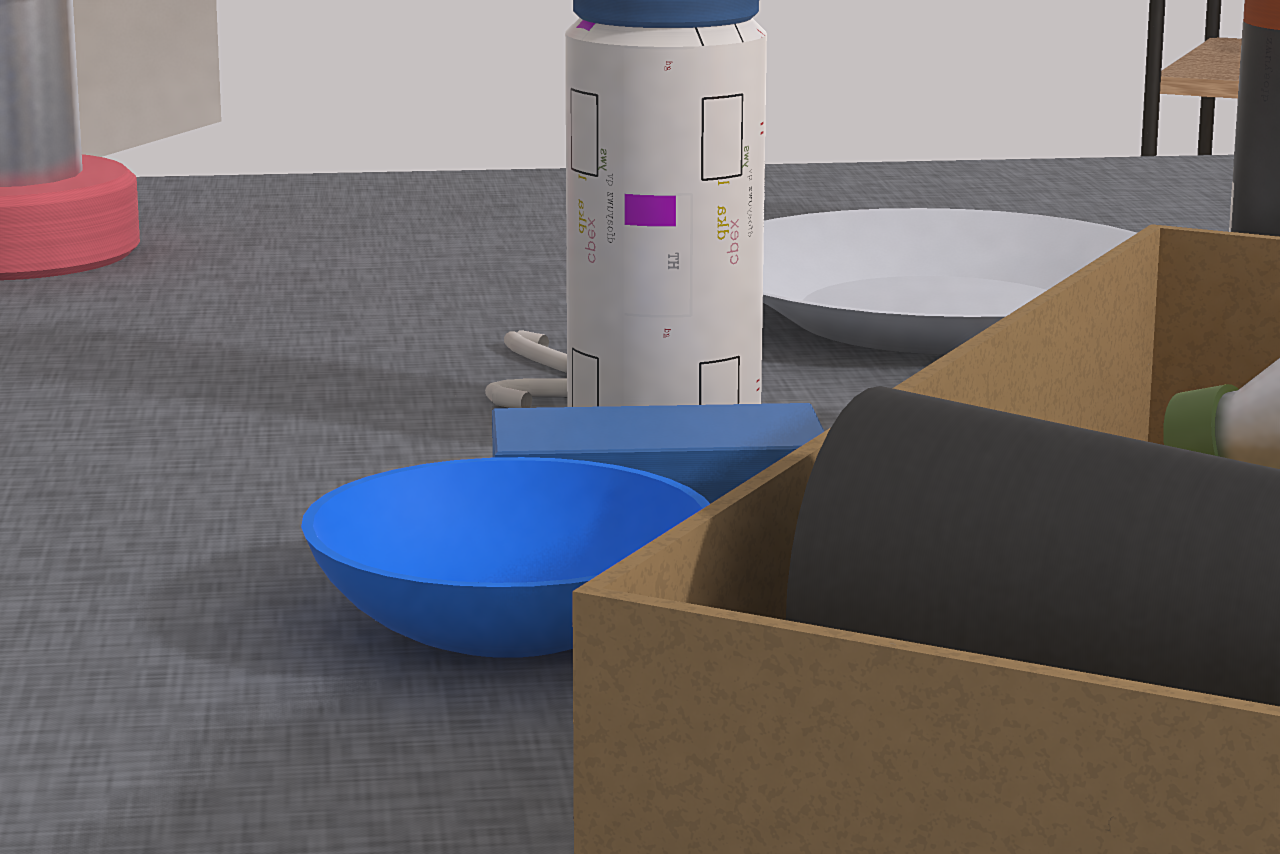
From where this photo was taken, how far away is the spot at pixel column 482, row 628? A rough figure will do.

65 cm

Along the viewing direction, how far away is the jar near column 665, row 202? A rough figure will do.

81 cm

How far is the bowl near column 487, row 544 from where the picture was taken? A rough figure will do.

73 cm

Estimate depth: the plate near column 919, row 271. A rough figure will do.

107 cm

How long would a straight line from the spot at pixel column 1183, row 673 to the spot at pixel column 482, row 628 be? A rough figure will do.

21 cm

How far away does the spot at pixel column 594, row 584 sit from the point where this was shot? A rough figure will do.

50 cm

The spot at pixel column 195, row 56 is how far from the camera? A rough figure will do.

603 cm

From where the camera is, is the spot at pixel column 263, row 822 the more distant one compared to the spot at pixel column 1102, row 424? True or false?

false

